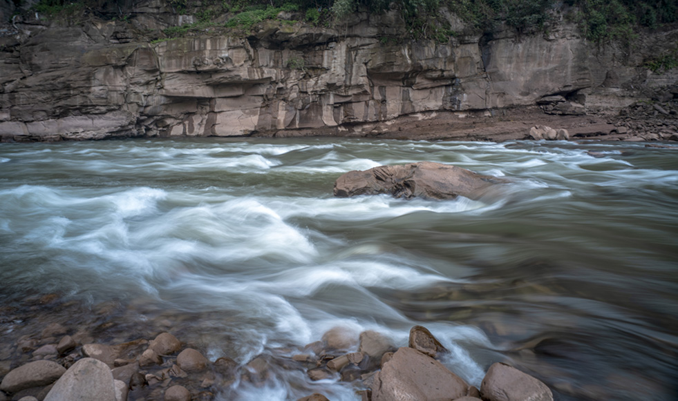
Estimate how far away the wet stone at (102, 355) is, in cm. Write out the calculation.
Opposite edges: (83, 345), (115, 359)
True size ≈ 20.6 cm
Size in pixels = √((115 − 83)² + (359 − 345)²) = 35 px
Focal length ≈ 400 px
Depth = focal length × true size ÷ size in pixels = 400 × 20.6 ÷ 35 = 235.4 cm
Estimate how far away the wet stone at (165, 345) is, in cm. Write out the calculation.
Opposite edges: (149, 343), (181, 343)
True size ≈ 20.0 cm
Size in pixels = 181 − 149 = 32 px
Depth = focal length × true size ÷ size in pixels = 400 × 20.0 ÷ 32 = 250.0 cm
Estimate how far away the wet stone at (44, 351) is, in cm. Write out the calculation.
Opposite edges: (31, 354), (56, 349)
True size ≈ 15.3 cm
Size in pixels = √((56 − 31)² + (354 − 349)²) = 25 px
Depth = focal length × true size ÷ size in pixels = 400 × 15.3 ÷ 25 = 244.8 cm
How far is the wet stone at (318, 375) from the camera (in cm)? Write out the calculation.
Opposite edges: (308, 376), (331, 373)
True size ≈ 13.4 cm
Size in pixels = √((331 − 308)² + (376 − 373)²) = 23 px
Depth = focal length × true size ÷ size in pixels = 400 × 13.4 ÷ 23 = 233.0 cm
